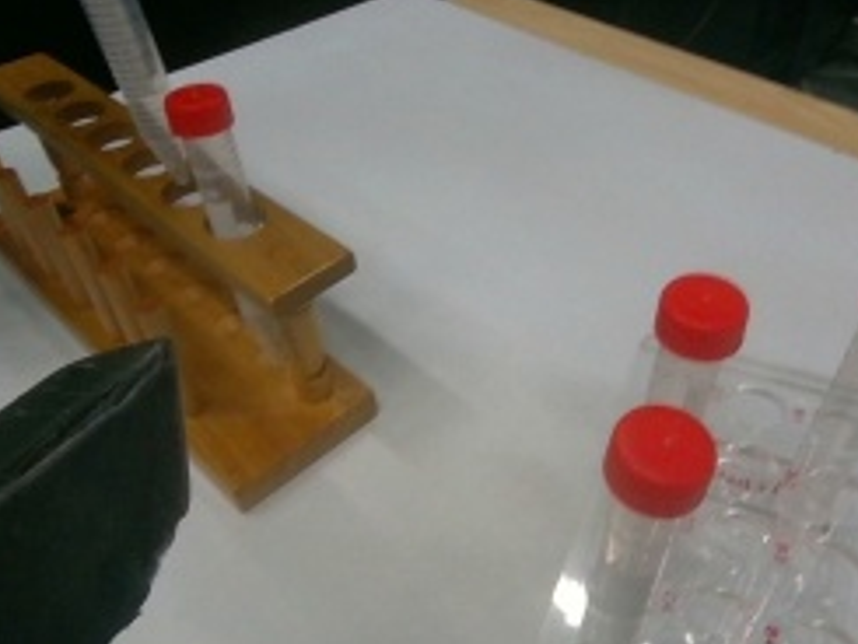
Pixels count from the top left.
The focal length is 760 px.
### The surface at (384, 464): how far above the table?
Its height is 0.0 centimetres.

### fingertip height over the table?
The tips are 16.3 centimetres up.

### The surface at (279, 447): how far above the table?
Its height is 1.5 centimetres.

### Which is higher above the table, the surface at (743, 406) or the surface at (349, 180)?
The surface at (743, 406) is higher.

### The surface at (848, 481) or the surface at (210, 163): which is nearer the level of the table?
It's the surface at (848, 481).

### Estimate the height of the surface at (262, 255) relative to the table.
It's 8.5 centimetres up.

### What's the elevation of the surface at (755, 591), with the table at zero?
Its height is 6.8 centimetres.

